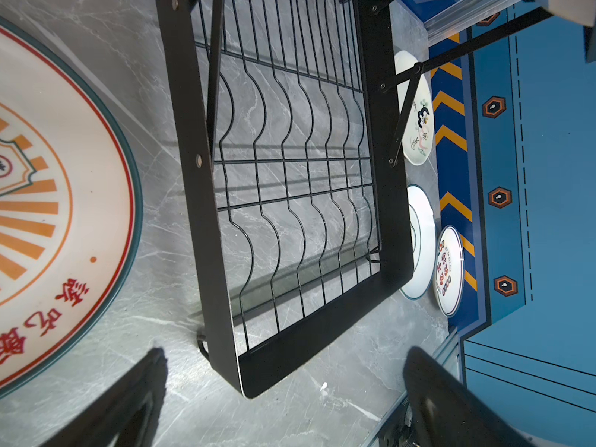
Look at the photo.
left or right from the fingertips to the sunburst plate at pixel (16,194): left
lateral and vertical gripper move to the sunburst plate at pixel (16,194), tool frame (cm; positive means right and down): (-16.0, -3.3)
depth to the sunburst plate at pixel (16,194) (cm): 15.0
